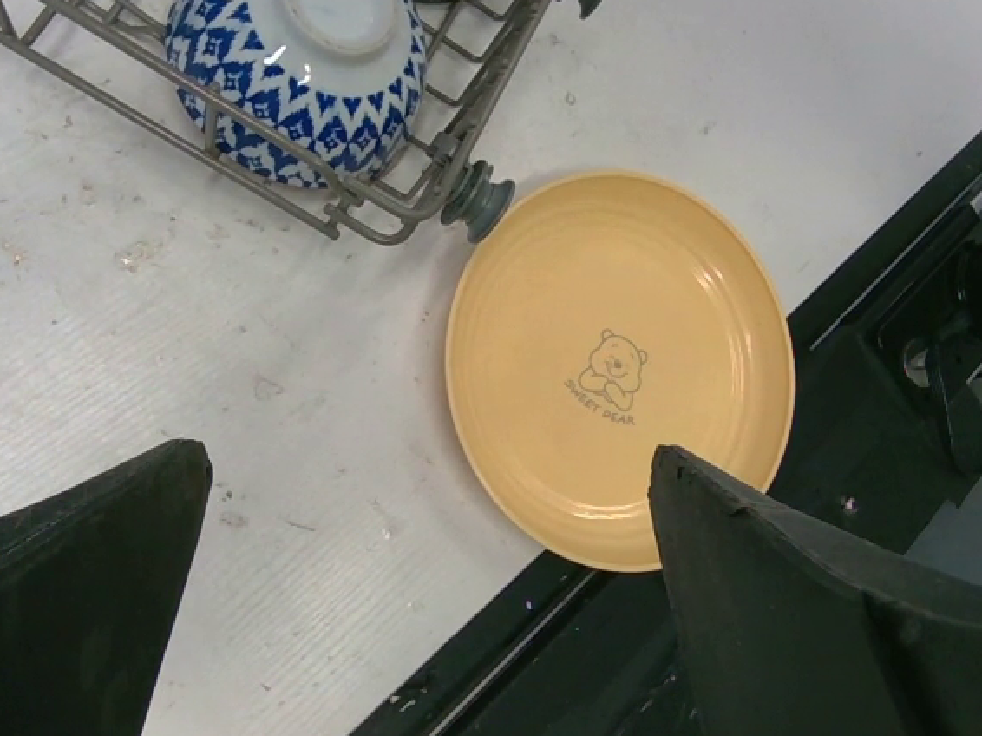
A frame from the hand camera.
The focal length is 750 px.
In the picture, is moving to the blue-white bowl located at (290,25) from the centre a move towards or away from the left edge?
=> towards
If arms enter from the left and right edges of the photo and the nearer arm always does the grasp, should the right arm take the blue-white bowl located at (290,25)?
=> no
